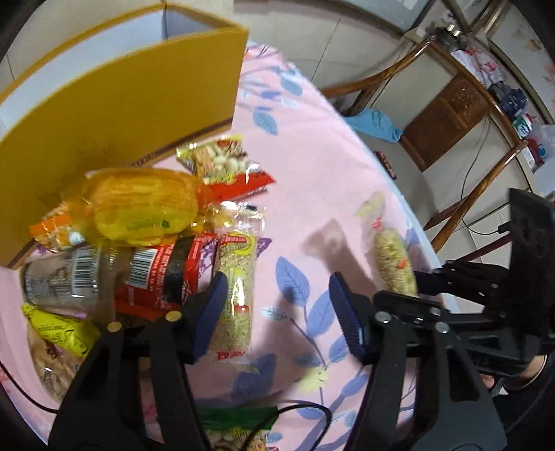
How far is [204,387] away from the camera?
0.391 feet

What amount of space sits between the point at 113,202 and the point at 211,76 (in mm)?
124

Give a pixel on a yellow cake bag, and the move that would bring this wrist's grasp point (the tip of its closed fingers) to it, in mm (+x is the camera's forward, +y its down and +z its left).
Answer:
[139,208], offset (-32, -41, 75)

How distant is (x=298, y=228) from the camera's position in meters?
0.193

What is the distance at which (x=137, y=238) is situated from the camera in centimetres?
10.7

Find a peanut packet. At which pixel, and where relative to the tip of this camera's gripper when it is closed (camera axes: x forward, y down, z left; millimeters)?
[219,160], offset (48, -88, 51)

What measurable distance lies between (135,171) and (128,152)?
0.226 ft

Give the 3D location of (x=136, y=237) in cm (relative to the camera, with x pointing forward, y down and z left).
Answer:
(10.4, 1.0, 8.2)

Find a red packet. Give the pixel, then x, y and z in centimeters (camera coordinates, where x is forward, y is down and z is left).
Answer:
[163,278], at (11.4, 3.5, 7.0)

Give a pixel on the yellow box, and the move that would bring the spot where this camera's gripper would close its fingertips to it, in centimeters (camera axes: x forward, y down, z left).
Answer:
(121,94), offset (-3.5, -12.0, 10.4)

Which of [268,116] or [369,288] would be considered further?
[268,116]

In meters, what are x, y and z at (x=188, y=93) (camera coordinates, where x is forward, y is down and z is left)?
(0.139, -0.103, 0.072)

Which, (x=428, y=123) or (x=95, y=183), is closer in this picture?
(x=95, y=183)

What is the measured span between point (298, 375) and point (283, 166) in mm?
198

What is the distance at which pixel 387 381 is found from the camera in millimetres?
42

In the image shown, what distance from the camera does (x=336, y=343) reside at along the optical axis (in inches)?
6.23

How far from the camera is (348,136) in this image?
0.264 meters

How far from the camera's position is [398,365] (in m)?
0.047

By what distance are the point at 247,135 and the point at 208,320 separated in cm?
19.6

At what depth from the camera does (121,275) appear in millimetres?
102
